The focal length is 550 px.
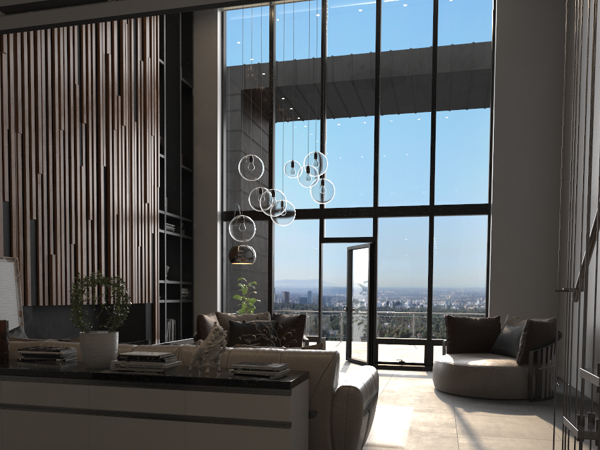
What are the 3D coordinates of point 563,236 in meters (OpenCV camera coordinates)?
(3.70, 0.17, 7.85)

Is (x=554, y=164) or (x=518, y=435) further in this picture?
(x=554, y=164)

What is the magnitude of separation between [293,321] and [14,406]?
431 centimetres

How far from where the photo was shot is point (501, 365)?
586 cm

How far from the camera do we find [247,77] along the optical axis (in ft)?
31.8

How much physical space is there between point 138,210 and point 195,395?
495 centimetres

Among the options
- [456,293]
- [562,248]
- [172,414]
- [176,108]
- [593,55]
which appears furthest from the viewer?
[176,108]

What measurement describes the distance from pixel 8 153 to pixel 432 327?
610 cm

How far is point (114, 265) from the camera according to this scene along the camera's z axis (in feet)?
22.1

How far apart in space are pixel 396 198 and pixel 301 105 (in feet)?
7.12

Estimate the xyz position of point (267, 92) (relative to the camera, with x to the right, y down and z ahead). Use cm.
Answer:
(-54, -213, 958)

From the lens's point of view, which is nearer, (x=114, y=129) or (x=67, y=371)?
(x=67, y=371)

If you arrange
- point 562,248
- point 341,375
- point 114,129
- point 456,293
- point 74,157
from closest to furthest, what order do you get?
point 341,375 → point 74,157 → point 114,129 → point 562,248 → point 456,293

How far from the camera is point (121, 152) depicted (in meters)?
7.08

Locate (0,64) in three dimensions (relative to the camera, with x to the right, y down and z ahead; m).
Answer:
(-2.67, -1.41, 5.28)

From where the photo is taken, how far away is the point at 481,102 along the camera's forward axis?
8.71 m

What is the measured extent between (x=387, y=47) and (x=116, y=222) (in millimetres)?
5039

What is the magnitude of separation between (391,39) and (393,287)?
12.5ft

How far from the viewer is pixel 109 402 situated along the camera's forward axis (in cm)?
290

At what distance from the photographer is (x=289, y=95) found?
9479 mm

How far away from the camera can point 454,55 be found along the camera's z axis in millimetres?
8894

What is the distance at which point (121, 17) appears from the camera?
3.29 meters

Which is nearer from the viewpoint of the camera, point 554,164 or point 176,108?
point 554,164
